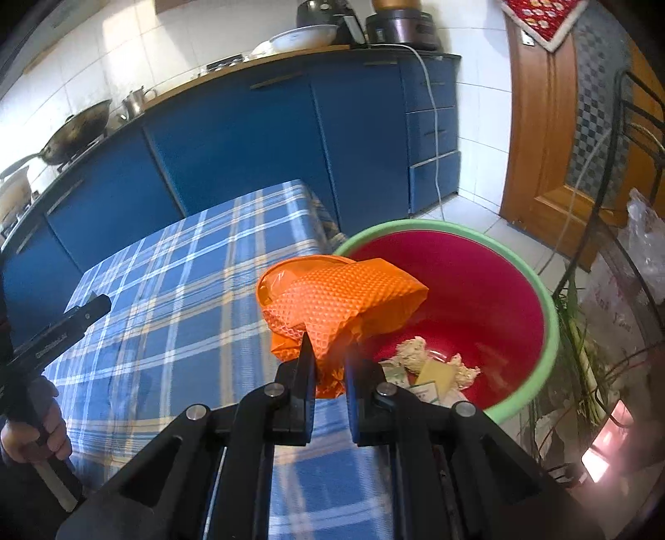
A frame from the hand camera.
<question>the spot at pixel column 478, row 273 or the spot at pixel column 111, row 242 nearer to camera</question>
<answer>the spot at pixel column 478, row 273</answer>
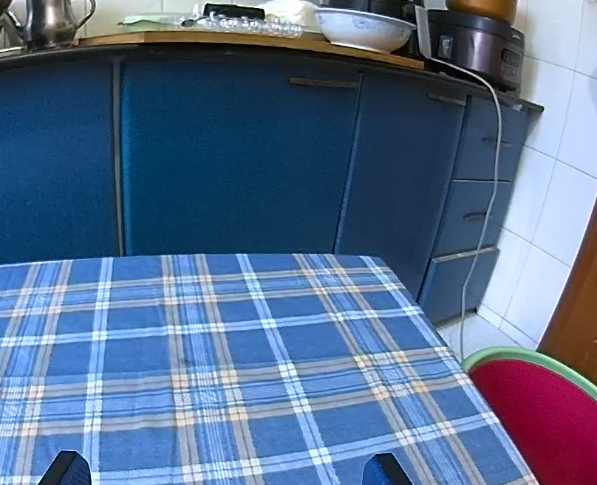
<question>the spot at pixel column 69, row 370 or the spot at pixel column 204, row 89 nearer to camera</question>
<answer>the spot at pixel column 69, row 370</answer>
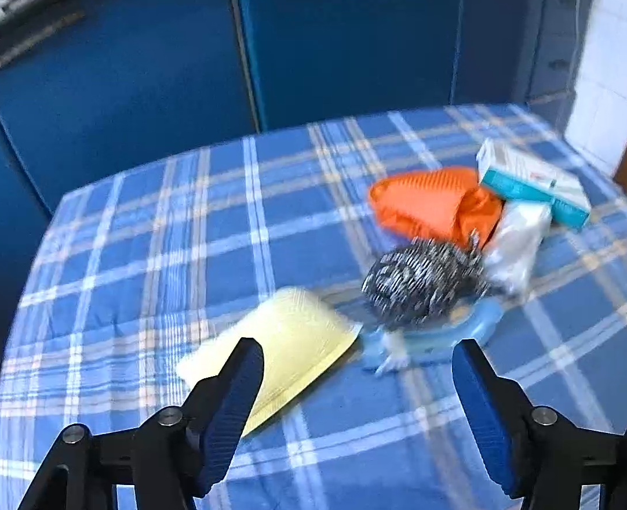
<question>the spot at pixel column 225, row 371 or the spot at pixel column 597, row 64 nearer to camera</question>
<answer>the spot at pixel column 225, row 371</answer>
